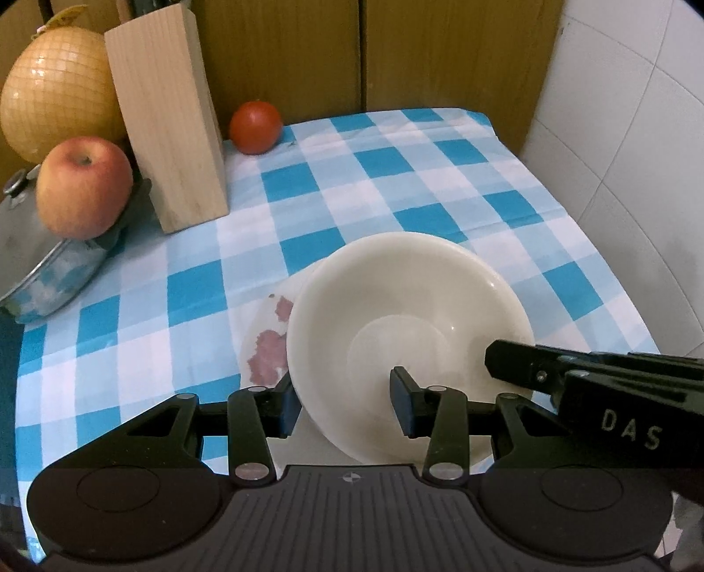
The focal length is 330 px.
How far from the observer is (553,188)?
0.56 m

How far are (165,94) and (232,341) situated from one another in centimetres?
21.6

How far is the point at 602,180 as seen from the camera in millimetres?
432

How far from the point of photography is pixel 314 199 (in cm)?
32.5

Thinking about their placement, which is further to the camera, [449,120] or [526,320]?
[449,120]

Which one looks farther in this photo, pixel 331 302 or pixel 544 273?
pixel 544 273

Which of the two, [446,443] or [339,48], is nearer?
[446,443]

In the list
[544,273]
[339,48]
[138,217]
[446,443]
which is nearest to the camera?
[446,443]

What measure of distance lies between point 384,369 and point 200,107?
0.26m

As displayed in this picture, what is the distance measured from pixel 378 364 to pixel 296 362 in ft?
0.17

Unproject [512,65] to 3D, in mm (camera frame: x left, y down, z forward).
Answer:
(-268, -376, 417)

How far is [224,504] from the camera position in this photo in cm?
5.0

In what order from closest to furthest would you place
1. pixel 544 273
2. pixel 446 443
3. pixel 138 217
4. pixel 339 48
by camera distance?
pixel 446 443, pixel 544 273, pixel 138 217, pixel 339 48

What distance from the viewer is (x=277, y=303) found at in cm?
22.0

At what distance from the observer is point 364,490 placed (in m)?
0.06

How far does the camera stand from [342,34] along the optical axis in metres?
0.33

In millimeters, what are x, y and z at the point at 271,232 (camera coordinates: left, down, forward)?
(76, -51, 301)

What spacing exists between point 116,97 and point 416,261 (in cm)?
29.1

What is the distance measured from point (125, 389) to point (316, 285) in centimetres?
19.8

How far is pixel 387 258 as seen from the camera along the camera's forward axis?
15.9cm

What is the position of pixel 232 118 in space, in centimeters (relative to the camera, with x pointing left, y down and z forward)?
(13.9, -19.8, 33.5)

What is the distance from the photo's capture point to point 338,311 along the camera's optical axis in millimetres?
153

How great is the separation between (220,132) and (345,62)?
0.618 ft
